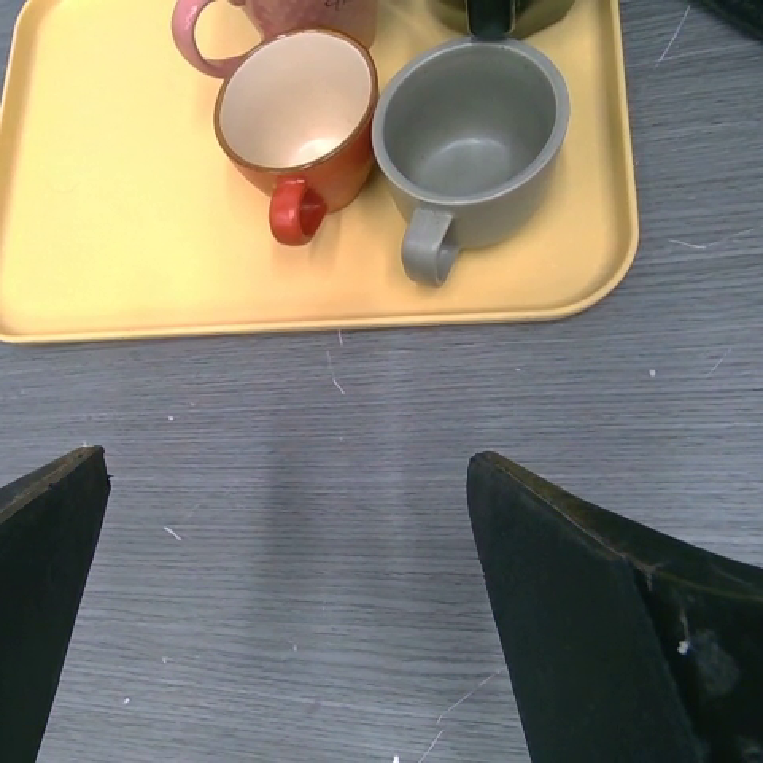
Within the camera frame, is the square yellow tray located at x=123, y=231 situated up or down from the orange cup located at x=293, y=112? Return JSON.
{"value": "down"}

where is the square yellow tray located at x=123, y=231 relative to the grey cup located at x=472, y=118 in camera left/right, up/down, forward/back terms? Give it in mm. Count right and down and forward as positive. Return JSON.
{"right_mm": -157, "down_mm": 30, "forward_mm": 61}

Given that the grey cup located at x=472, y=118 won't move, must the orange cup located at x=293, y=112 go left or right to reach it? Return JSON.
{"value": "right"}

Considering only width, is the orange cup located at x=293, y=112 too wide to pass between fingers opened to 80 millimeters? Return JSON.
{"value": false}

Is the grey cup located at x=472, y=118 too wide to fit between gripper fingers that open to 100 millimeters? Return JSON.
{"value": false}

